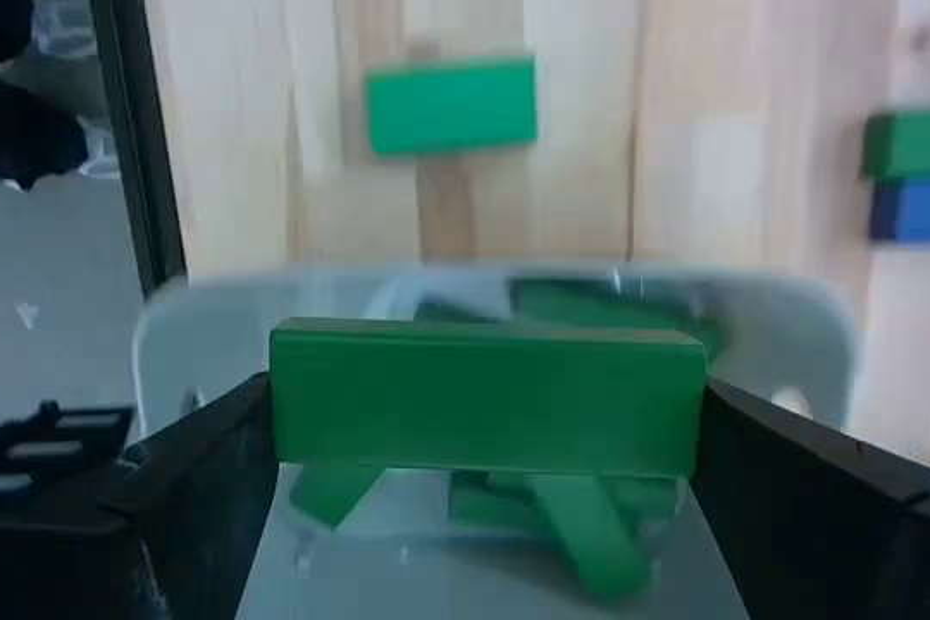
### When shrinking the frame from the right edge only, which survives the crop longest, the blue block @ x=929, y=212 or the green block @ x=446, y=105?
the green block

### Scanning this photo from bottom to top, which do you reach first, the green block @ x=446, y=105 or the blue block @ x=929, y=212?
the blue block

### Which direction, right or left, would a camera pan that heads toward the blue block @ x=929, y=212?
right

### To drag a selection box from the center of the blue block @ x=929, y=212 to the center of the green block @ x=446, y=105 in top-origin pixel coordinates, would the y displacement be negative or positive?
negative

